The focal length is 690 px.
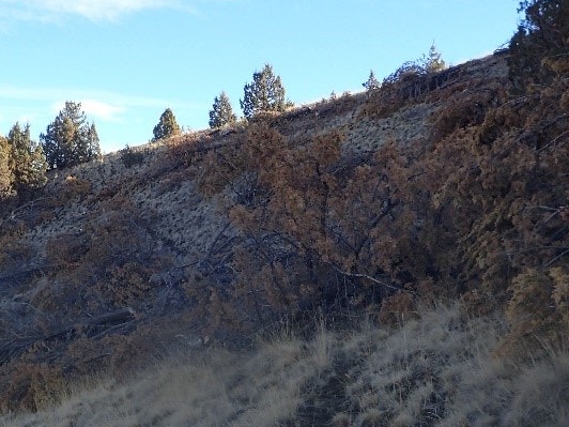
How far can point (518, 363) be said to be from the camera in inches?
214

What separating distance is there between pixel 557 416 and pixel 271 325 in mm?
5707

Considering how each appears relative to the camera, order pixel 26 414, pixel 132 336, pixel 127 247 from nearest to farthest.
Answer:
pixel 26 414, pixel 132 336, pixel 127 247

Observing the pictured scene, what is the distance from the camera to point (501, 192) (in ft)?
25.3

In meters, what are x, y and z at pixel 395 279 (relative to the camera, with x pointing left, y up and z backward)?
(-1.42, -0.87, -9.10)

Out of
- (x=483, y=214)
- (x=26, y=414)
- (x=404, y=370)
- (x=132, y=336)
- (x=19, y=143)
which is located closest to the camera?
(x=404, y=370)

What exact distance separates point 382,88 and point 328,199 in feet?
45.5

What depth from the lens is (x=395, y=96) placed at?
74.2ft

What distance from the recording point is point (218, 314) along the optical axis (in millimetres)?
10330

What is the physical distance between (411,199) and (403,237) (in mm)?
628

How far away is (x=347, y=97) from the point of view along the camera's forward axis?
29296mm

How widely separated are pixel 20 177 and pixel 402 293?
2627 cm

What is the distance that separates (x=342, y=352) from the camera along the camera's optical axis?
7.71 m

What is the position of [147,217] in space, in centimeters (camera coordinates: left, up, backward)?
(422, -15, -2086)

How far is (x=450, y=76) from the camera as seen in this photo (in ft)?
76.7

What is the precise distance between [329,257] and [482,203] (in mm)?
2461

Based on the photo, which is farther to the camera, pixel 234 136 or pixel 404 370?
pixel 234 136

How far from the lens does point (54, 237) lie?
21889 millimetres

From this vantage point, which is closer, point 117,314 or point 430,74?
point 117,314

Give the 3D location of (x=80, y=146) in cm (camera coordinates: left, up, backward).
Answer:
(1312, 429, -4370)

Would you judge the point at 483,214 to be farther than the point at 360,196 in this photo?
No

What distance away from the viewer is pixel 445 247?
9047mm

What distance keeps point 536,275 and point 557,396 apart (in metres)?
1.44
